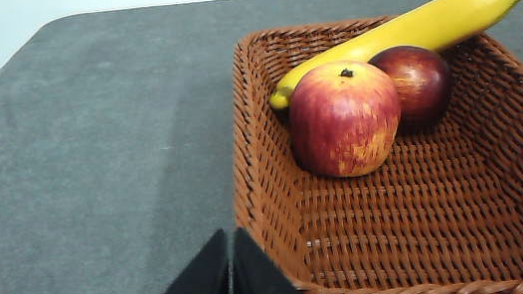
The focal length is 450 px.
In the camera image, which way does the gripper travel when it goes straight from the yellow banana at x=456, y=16 over to the red-yellow apple at x=344, y=102: right or left?
left

Pick the item nearer the photo's right edge: the red-yellow apple at x=344, y=102 or the yellow banana at x=456, y=16?
the yellow banana

